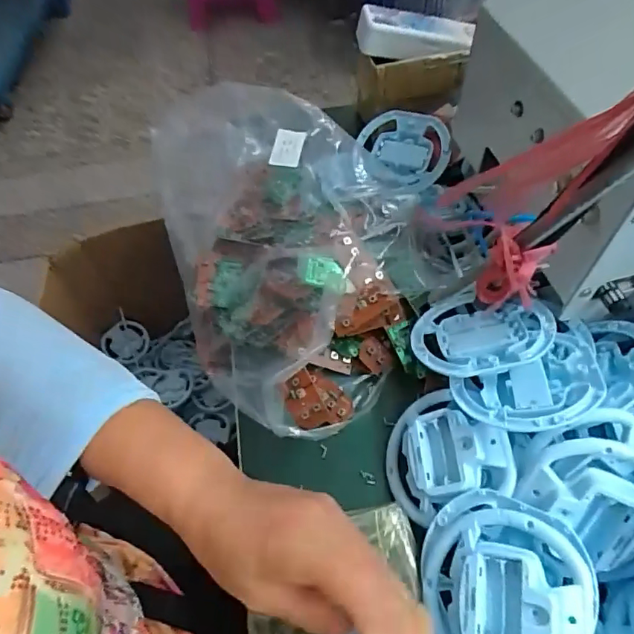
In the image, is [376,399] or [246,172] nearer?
[376,399]

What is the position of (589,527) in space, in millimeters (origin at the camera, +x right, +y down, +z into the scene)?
(174, 134, 323)

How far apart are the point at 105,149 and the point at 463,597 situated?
1817 mm

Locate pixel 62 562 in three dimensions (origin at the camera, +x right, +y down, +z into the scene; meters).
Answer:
(-0.112, 0.108, 0.224)

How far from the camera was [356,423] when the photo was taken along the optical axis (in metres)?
0.439

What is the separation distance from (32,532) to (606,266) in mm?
371

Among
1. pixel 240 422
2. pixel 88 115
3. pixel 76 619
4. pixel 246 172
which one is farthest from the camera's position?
pixel 88 115

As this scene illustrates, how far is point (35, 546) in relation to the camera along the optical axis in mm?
215

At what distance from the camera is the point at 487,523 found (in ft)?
1.096

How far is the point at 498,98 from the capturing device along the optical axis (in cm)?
45.6

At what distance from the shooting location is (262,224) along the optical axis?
0.519 metres

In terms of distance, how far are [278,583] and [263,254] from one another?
29.5 centimetres

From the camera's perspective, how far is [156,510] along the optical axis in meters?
0.301

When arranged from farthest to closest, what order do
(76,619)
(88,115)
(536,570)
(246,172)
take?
(88,115)
(246,172)
(536,570)
(76,619)

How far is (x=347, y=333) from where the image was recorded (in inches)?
17.42

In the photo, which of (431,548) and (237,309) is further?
(237,309)

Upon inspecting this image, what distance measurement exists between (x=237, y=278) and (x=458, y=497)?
0.889 feet

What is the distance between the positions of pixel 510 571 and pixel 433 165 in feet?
1.299

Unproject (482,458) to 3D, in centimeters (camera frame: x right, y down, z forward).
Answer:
(11.5, 9.8, 35.2)

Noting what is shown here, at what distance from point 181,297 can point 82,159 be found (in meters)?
1.049

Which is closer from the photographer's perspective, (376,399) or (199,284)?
(376,399)

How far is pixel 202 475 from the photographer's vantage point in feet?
1.007

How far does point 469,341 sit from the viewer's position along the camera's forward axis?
0.402 meters
